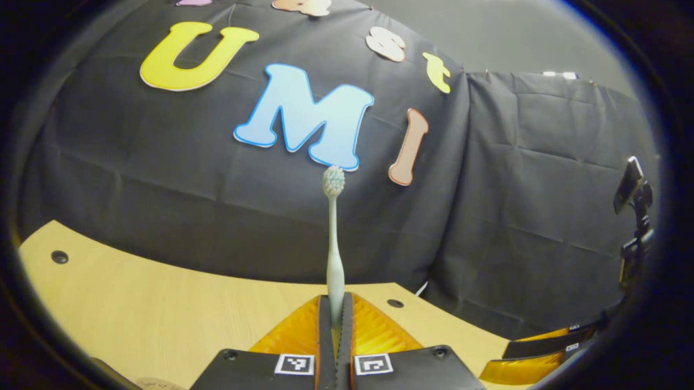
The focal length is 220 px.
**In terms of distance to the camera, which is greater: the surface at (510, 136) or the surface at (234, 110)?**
Looks like the surface at (510, 136).

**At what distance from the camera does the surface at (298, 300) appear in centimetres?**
About 53.7 cm.

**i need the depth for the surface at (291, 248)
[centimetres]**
Its depth is about 65.8 cm.

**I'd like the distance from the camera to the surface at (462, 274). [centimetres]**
The camera is 89.7 cm from the surface at (462, 274).

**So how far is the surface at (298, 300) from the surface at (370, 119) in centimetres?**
I'd say 76.4 cm.

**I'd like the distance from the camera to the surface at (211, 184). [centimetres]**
Looks like 53.3 cm.

